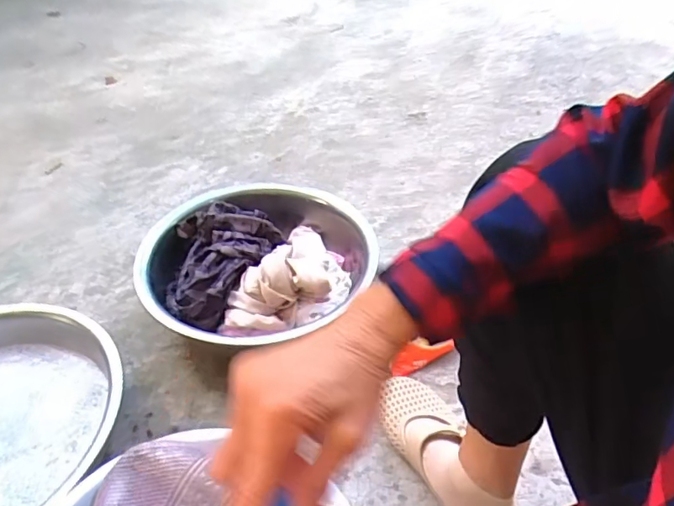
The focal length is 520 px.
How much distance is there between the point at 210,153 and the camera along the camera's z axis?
53.86 inches

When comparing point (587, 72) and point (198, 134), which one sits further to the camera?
point (587, 72)

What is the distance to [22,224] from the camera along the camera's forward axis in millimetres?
1094

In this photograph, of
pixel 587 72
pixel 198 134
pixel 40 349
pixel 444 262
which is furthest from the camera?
pixel 587 72

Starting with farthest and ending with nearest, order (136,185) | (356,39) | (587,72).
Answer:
1. (356,39)
2. (587,72)
3. (136,185)

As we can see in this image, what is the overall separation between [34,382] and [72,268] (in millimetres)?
326

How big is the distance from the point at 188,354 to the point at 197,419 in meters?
0.121

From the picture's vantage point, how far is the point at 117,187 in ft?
3.958

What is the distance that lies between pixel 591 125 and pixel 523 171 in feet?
0.154

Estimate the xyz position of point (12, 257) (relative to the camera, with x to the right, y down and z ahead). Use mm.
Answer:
(-628, 9, 1007)

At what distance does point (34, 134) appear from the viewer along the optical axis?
1372 millimetres

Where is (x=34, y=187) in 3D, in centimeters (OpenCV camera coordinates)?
(-70.0, -15.1, 120.3)

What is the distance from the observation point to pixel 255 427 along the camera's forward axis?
258 millimetres

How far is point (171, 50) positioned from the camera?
1868mm

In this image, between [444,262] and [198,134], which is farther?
[198,134]

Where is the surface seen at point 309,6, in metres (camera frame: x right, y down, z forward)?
(-0.135, -1.215, 2.565)

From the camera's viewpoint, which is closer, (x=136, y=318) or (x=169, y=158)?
(x=136, y=318)

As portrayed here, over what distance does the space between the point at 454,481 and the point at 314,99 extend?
1290mm

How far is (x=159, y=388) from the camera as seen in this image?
77.6 cm

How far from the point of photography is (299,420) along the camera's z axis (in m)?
0.253

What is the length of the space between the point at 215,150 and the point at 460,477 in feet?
3.473

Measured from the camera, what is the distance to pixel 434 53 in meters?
1.941

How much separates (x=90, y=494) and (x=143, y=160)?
948mm
